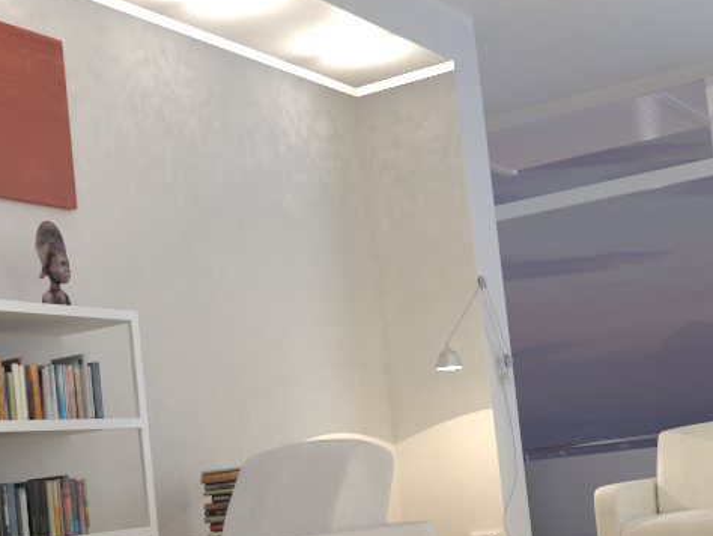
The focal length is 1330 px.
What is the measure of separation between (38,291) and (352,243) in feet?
8.95

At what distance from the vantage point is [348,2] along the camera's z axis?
24.1ft

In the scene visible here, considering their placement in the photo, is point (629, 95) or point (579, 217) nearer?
point (629, 95)

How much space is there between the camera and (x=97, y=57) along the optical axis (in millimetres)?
6605

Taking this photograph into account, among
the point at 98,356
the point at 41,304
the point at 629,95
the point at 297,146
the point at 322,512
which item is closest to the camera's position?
the point at 322,512

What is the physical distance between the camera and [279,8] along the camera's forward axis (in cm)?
716

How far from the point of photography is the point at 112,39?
6.73 metres

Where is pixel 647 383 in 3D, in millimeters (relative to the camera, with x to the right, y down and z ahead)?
(3248, 1280, 14733)

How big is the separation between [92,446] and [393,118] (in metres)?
3.33

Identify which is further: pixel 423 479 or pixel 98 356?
pixel 423 479

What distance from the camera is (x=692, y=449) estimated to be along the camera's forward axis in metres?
7.34

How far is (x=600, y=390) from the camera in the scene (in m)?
14.7

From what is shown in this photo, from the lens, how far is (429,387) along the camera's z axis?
26.9ft

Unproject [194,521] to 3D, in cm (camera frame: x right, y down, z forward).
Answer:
(-80, 126, 657)

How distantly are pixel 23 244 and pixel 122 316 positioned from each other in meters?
0.61

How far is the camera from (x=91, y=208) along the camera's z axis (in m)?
6.37

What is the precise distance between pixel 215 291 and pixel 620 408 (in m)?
8.55

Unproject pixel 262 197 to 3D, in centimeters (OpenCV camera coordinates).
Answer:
(-53, -39, 757)

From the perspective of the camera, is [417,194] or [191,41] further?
[417,194]

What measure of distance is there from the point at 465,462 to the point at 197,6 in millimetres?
3080

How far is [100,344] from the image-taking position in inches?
246

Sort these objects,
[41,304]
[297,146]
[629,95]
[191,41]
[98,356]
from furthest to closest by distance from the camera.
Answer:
1. [629,95]
2. [297,146]
3. [191,41]
4. [98,356]
5. [41,304]

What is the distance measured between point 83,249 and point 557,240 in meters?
9.30
